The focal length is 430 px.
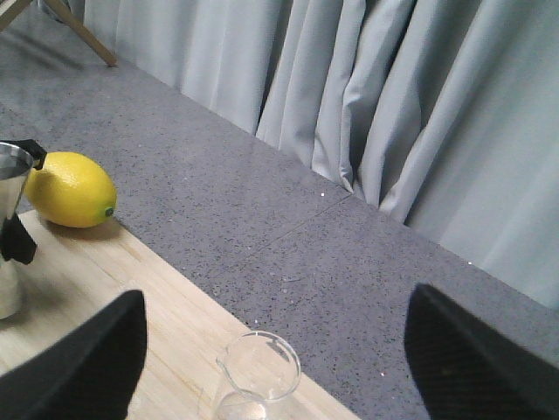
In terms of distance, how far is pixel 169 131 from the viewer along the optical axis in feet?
2.165

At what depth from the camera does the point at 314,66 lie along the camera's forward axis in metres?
0.619

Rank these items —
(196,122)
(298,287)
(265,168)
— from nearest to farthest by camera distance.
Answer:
1. (298,287)
2. (265,168)
3. (196,122)

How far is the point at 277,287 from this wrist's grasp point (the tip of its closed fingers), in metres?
0.323

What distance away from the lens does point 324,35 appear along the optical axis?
598 millimetres

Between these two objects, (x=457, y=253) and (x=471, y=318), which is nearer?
(x=471, y=318)

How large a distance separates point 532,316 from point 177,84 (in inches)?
26.93

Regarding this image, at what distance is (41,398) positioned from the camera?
0.068m

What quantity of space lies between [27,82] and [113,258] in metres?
0.448

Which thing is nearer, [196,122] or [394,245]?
[394,245]

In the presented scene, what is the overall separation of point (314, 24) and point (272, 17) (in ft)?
0.315

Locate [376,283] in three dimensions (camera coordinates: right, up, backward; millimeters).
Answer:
(105, -92, -482)

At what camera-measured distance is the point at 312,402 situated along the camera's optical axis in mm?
317

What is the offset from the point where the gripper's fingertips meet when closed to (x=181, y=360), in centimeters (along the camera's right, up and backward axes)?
(-7.6, -8.7, -20.2)

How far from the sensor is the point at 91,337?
8.7 cm

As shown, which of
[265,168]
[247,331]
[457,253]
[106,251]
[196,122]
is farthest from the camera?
[196,122]

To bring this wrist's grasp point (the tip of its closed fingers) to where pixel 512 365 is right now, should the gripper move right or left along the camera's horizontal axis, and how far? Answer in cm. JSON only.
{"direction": "right", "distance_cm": 4.0}

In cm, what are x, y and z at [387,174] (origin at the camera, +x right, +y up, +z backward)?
(14.8, 3.7, -60.6)

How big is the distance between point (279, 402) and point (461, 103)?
0.407 metres

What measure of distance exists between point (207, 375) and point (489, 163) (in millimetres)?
431

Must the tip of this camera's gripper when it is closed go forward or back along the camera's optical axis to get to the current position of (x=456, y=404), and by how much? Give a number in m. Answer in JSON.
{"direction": "back", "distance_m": 0.037}

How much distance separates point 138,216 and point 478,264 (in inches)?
17.04

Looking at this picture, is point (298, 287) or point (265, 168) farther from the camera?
point (265, 168)

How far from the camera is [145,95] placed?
75.0 centimetres

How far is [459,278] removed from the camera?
531 mm

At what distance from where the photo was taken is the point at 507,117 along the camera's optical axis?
20.53 inches

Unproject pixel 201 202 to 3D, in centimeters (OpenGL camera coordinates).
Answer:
(-10.0, -0.2, -52.6)
